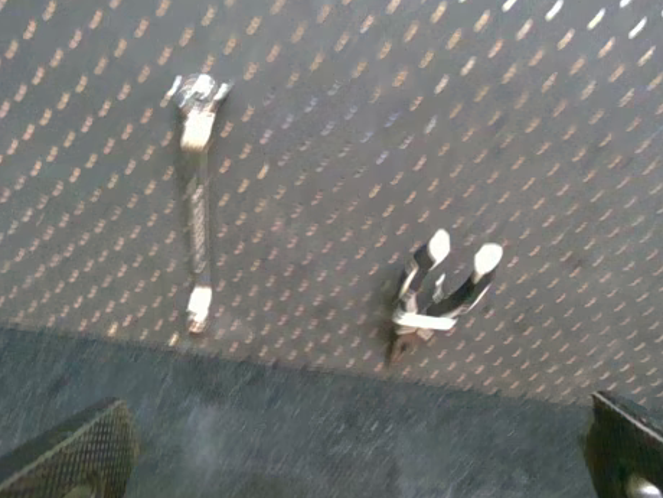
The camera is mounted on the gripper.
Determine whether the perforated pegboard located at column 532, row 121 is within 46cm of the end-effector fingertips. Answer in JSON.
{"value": true}

